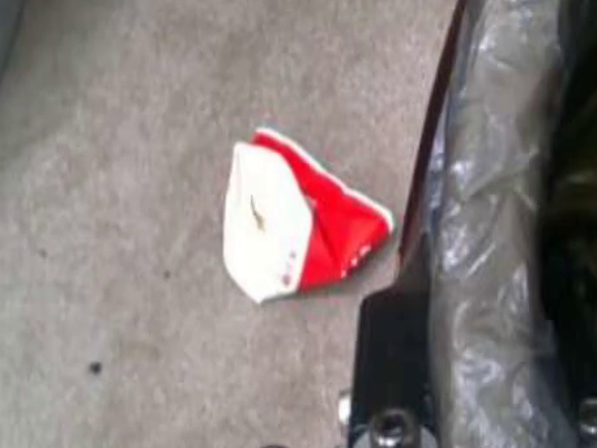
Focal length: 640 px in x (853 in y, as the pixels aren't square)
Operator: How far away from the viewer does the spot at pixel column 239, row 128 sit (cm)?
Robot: 64.7 cm
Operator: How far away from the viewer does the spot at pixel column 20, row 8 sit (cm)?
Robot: 77.9 cm
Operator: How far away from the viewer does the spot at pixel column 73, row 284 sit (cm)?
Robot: 59.6 cm
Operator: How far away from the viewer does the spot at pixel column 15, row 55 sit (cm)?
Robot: 77.5 cm
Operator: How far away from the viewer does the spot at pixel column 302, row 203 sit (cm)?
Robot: 53.9 cm
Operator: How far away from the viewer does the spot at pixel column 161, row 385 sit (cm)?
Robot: 52.6 cm
